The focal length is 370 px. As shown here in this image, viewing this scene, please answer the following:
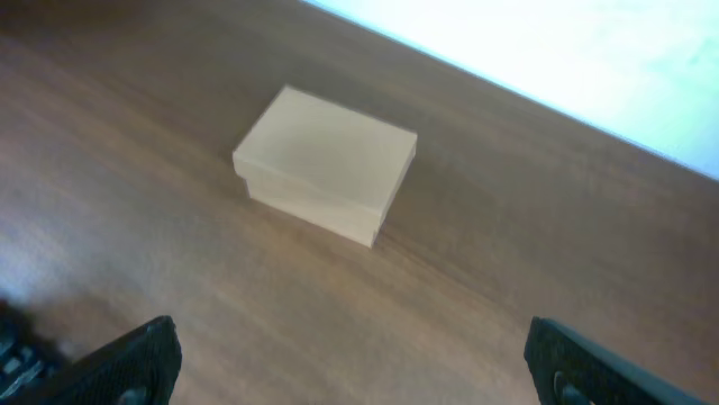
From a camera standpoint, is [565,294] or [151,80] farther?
[151,80]

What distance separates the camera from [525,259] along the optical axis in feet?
1.694

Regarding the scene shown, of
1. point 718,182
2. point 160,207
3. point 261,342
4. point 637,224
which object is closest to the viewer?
point 261,342

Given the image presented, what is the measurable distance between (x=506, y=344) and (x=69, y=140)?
0.697m

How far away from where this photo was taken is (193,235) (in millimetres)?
496

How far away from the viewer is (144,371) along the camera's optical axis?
0.259 ft

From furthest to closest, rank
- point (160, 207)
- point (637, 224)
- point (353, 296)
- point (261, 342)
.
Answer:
point (637, 224) > point (160, 207) > point (353, 296) > point (261, 342)

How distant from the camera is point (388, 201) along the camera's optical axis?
0.433 m

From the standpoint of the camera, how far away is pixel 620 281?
0.510m

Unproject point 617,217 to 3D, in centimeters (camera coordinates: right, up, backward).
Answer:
(40.8, -2.6, -56.5)

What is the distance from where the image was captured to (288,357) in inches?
16.86

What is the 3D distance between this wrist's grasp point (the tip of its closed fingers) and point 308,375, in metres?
0.370

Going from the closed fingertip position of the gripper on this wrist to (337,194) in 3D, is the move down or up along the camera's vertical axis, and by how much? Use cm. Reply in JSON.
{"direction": "up", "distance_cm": 4.3}

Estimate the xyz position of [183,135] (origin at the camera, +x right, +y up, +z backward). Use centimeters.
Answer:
(-27.6, 10.5, -58.0)

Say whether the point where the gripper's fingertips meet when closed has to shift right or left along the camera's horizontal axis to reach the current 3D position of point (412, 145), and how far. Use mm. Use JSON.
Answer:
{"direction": "right", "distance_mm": 74}

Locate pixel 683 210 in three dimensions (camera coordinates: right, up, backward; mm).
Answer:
(528, -16, -582)

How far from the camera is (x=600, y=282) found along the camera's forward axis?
1.661ft

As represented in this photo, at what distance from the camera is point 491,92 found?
68.7cm

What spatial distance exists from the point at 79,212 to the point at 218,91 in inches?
11.21

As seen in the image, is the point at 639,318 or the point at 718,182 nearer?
the point at 639,318

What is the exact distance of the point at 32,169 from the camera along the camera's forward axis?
1.730ft

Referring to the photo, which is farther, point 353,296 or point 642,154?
point 642,154

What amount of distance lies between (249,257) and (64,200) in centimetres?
27.9

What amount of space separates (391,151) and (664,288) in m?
0.436

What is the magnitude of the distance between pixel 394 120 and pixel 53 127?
1.796 feet

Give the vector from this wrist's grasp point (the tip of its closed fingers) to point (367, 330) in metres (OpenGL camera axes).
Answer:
(0.015, -0.125, -0.356)

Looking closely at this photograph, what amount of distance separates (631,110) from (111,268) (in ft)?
2.731
